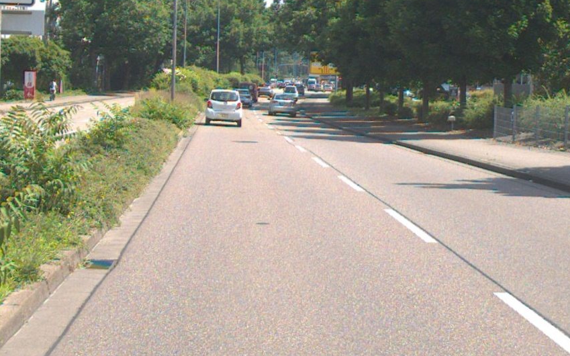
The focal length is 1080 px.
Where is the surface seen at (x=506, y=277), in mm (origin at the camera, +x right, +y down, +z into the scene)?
(1865, 792, 9213)

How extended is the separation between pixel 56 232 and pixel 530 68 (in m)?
32.0

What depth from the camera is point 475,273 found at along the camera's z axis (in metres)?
9.44

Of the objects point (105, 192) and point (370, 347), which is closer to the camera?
point (370, 347)

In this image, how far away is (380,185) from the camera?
18.5 metres

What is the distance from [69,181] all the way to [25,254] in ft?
8.53

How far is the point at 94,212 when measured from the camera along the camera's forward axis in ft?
36.9

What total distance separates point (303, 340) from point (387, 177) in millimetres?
13365

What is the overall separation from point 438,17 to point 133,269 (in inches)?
1208

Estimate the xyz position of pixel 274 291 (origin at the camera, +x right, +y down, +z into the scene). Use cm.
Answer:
(-8, 85, 863)

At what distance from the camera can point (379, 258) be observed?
10.3 meters

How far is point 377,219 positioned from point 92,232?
404 cm

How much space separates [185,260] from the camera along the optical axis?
32.4 ft

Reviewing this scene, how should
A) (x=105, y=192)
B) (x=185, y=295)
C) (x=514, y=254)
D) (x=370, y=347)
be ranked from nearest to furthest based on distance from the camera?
(x=370, y=347)
(x=185, y=295)
(x=514, y=254)
(x=105, y=192)

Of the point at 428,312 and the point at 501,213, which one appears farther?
the point at 501,213

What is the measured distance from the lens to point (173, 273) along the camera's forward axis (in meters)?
9.23

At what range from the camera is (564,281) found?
9.25 m

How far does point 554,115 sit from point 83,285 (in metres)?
24.7

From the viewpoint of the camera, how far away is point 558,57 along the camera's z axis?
40.1m

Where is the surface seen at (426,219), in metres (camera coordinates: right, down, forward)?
(1.74, 0.48, 13.39)

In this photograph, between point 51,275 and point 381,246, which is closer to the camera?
point 51,275

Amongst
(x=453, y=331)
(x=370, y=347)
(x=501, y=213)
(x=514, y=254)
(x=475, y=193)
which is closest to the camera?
(x=370, y=347)

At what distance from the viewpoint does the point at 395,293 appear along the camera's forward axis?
8483 mm
